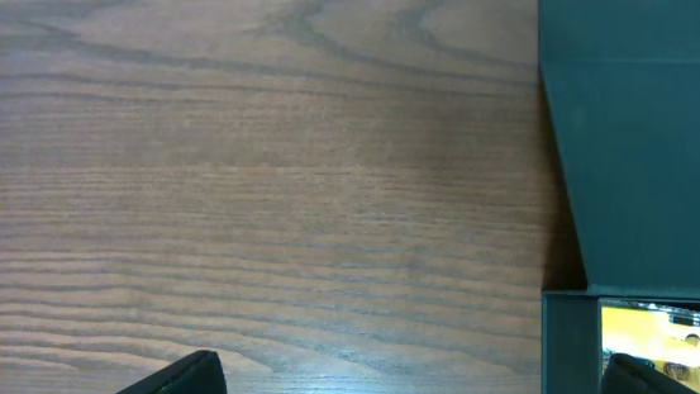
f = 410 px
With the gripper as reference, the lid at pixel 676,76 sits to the right.
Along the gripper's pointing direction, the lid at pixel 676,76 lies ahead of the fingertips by 22.6 cm.
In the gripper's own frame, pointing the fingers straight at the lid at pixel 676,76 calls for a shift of 18.4 cm right and 4.3 cm up.
